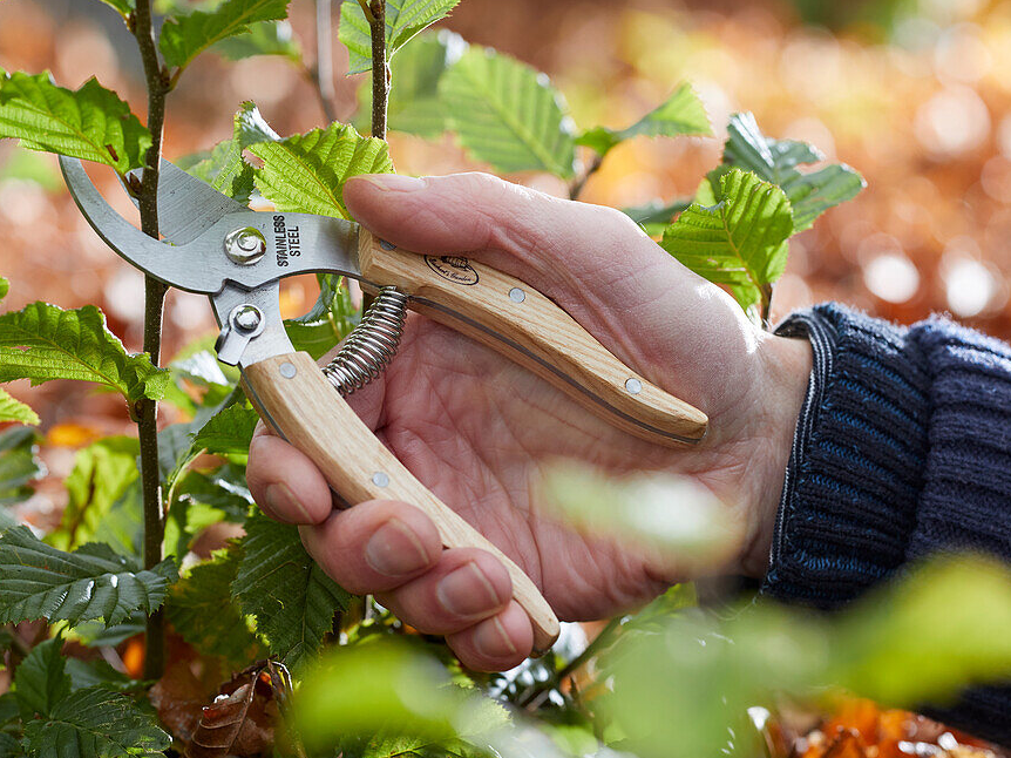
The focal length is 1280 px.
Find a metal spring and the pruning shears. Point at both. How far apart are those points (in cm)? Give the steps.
Metal spring: at (370, 343), depth ~ 34.1 cm
Pruning shears: at (397, 276), depth ~ 34.6 cm
Offset in the image plane ~ 2.0 cm
Depth offset = 34.6 - 34.1 = 0.5 cm
Total distance = sqrt(offset in the image plane**2 + depth offset**2) = sqrt(2.0**2 + 0.5**2) = 2.1 cm
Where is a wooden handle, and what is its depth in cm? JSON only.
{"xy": [531, 338], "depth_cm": 35.5}
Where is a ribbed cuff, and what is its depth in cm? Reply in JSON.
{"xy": [849, 459], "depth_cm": 38.1}
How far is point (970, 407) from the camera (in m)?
0.39
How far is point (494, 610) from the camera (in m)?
0.32
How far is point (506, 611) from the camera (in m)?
0.32
